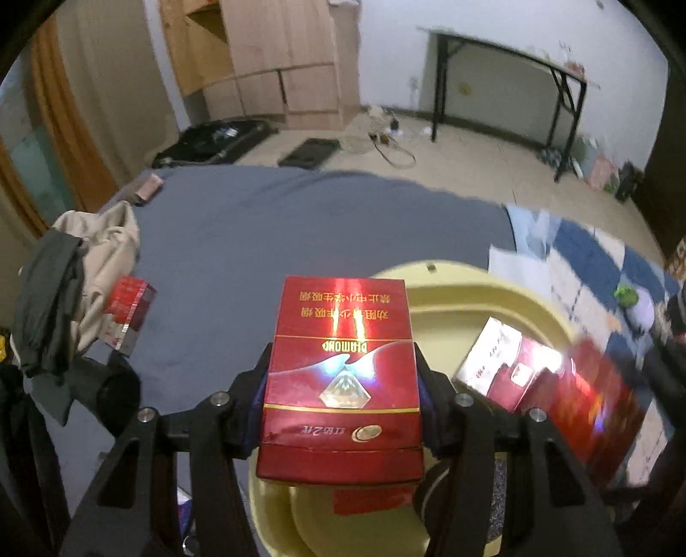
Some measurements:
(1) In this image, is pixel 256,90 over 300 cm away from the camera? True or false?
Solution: False.
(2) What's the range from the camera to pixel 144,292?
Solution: About 22.3 cm.
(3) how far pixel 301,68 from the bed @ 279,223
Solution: About 148.3 cm.
